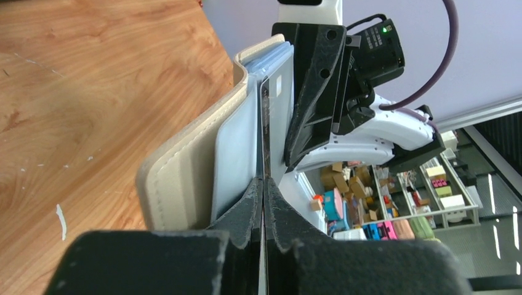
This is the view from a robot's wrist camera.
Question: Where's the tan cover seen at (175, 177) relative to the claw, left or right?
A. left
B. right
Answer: A.

